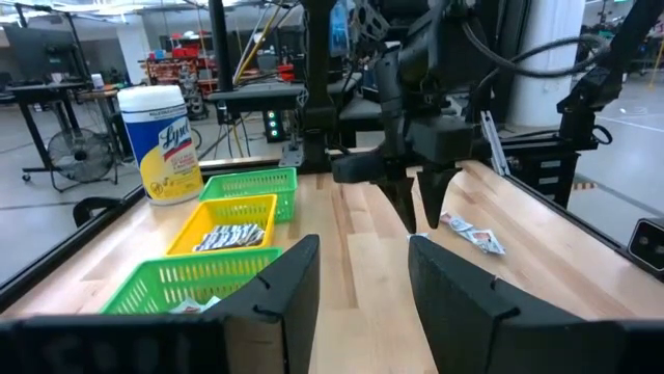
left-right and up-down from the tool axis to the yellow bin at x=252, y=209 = left: 13.9 cm and down: 14.9 cm
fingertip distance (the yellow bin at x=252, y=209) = 43.2 cm
